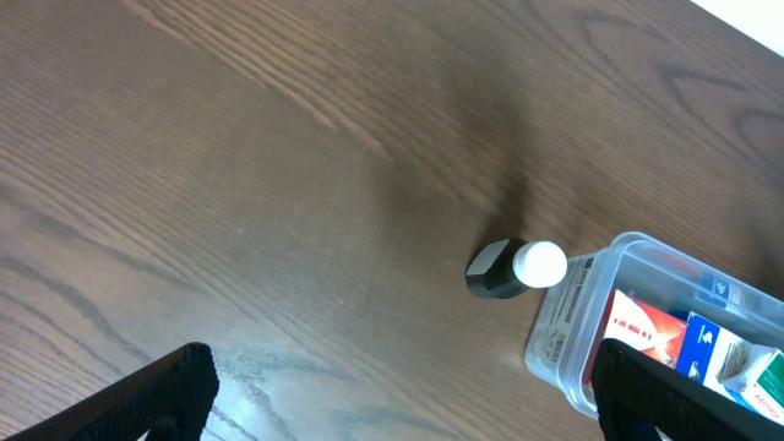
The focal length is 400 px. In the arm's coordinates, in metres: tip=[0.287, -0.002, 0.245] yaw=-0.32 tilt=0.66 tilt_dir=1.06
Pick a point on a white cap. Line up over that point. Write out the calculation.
White cap: pixel (540, 257)
Spot straight below the gripper: (348, 313)
Offset right in the image ≈ 0.117 m
Offset up in the image ≈ 0.041 m
Image right, in the arm's axes = (cos(yaw), sin(yaw)) = (cos(-0.32), sin(-0.32)) = (0.949, -0.315)
Image up, in the arm's axes = (-sin(yaw), cos(yaw)) = (0.315, 0.949)
Move = offset right × image right + offset up × image up = 0.117 × (0.949, -0.315) + 0.041 × (0.315, 0.949) = (0.124, 0.002) m
Target = tip + move = (0.287, -0.002) + (0.124, 0.002) = (0.411, 0.000) m
Distance to move = √(0.124² + 0.002²) = 0.124 m
Lined up already (within 0.02 m)? 0.124 ≥ 0.02, so no
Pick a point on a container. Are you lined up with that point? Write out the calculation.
Container: pixel (641, 267)
Spot straight below the gripper: (348, 313)
Offset right in the image ≈ 0.230 m
Offset up in the image ≈ 0.040 m
Image right, in the arm's axes = (cos(yaw), sin(yaw)) = (cos(-0.32), sin(-0.32)) = (0.949, -0.315)
Image up, in the arm's axes = (-sin(yaw), cos(yaw)) = (0.315, 0.949)
Move = offset right × image right + offset up × image up = 0.230 × (0.949, -0.315) + 0.040 × (0.315, 0.949) = (0.231, -0.034) m
Target = tip + move = (0.287, -0.002) + (0.231, -0.034) = (0.518, -0.036) m
Distance to move = √(0.231² + (-0.034)²) = 0.233 m
Lined up (within 0.02 m)? 0.233 ≥ 0.02, so no
